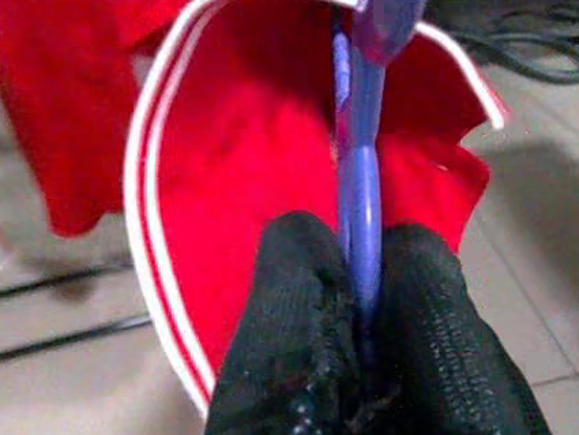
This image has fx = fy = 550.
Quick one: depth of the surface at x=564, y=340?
0.912 meters
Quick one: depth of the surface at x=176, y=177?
0.122 meters
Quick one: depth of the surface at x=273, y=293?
0.068 meters
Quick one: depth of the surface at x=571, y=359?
0.892 meters
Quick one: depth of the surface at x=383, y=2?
0.061 meters
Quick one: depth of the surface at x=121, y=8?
0.532 meters
